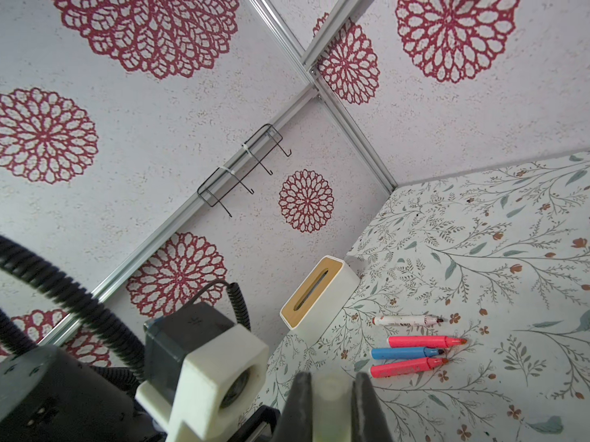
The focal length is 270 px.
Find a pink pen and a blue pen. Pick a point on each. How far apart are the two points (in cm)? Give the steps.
Pink pen: at (436, 340), depth ≈ 36.9 cm
Blue pen: at (409, 352), depth ≈ 38.5 cm
Difference in the image plane ≈ 3.9 cm
Depth difference = 38.5 − 36.9 = 1.6 cm
Total distance = √(difference in the image plane² + depth difference²) = √(3.9² + 1.6²) = 4.2 cm
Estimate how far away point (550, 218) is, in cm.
39.1
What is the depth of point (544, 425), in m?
0.248
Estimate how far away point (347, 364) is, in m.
0.472
